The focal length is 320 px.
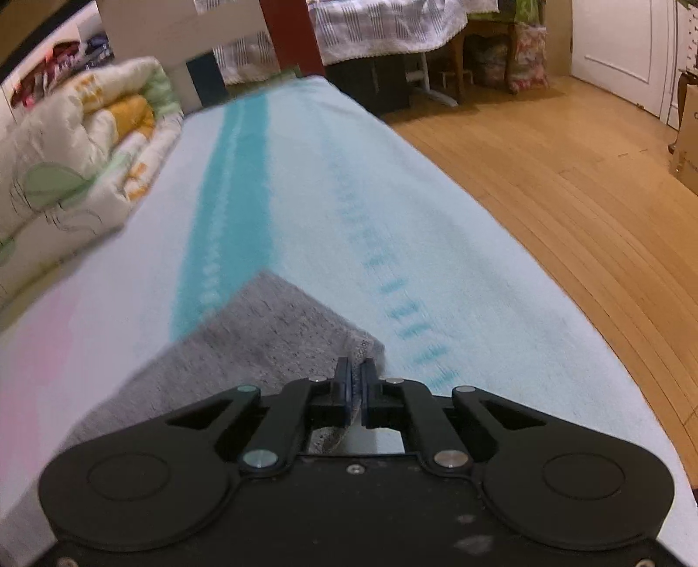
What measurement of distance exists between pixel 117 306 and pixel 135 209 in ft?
0.81

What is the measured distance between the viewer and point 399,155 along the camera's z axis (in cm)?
35.6

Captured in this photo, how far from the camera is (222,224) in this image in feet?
1.09

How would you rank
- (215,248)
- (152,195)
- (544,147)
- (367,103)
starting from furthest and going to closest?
(367,103)
(544,147)
(152,195)
(215,248)

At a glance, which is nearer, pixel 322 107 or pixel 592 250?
pixel 322 107

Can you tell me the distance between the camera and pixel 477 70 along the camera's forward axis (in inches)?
53.37

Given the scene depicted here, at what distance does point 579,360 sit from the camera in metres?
0.17

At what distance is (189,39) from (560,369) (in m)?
0.99

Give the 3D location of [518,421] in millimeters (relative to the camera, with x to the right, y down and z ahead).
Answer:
(41, 33, 72)

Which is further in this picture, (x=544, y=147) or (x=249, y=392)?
(x=544, y=147)

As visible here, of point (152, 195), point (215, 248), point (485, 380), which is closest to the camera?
point (485, 380)

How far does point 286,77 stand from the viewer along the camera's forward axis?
29.09 inches

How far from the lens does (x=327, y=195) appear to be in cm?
32.3

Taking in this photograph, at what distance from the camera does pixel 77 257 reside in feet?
1.29

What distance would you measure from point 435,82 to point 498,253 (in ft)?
5.15

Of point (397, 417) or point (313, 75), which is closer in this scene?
point (397, 417)

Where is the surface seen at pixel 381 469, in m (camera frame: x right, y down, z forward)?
(0.004, 0.033, 0.056)

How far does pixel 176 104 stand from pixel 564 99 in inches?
75.23

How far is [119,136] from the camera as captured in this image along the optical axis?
0.47 meters

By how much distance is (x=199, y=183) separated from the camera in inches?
16.96

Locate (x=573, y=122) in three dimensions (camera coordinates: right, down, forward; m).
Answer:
(1.019, -0.806, 1.163)

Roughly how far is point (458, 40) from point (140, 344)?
1588 millimetres

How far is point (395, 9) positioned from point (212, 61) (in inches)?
28.38
